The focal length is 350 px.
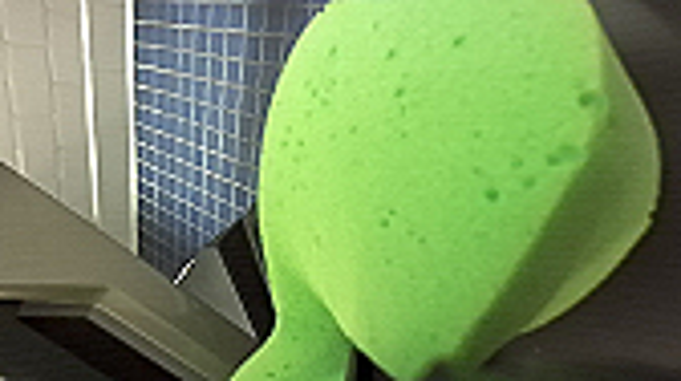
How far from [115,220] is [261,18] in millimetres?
760

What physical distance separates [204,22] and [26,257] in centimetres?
69.7

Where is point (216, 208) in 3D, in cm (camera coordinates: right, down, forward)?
(-26.8, 3.5, 83.4)

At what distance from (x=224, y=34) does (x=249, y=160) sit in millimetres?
255

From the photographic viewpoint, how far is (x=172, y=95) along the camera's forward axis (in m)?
0.856

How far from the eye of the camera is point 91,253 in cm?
19.0

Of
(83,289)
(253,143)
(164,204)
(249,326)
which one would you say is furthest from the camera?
(164,204)

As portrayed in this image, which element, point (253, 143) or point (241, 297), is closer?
point (241, 297)

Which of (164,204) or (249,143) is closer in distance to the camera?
(249,143)

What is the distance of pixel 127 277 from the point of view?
194 mm

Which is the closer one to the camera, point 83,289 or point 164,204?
point 83,289

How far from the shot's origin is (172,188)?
0.933m

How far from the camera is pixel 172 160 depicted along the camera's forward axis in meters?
0.909

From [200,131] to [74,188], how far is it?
1.360 ft

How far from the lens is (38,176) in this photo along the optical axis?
856mm

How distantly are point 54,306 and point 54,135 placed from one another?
35.27 inches

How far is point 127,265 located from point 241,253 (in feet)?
0.764

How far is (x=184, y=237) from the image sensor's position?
3.082ft

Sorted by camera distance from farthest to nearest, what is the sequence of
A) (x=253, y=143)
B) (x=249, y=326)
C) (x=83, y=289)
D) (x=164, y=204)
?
(x=164, y=204)
(x=253, y=143)
(x=249, y=326)
(x=83, y=289)

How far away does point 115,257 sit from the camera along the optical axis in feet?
0.643

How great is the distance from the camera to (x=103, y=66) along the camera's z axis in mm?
897

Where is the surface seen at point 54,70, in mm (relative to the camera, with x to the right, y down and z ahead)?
(-649, -289, 825)

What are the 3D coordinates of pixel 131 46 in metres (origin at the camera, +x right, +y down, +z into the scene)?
(-0.522, -0.386, 0.923)
